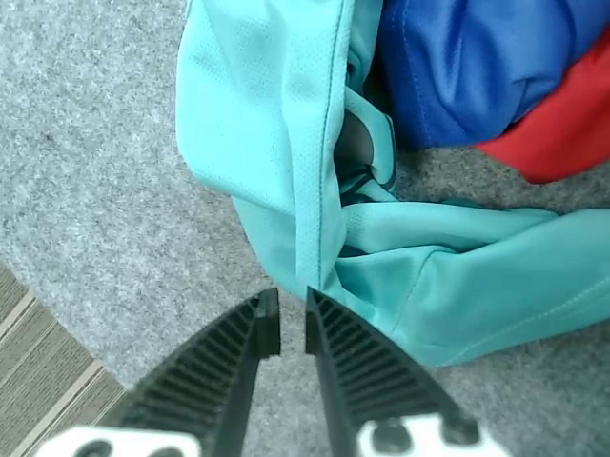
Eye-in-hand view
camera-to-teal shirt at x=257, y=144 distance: 16 centimetres
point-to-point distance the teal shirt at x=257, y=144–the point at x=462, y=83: 8 centimetres
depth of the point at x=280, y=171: 16 centimetres
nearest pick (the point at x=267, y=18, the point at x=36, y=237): the point at x=267, y=18
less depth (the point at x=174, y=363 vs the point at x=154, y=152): the point at x=174, y=363
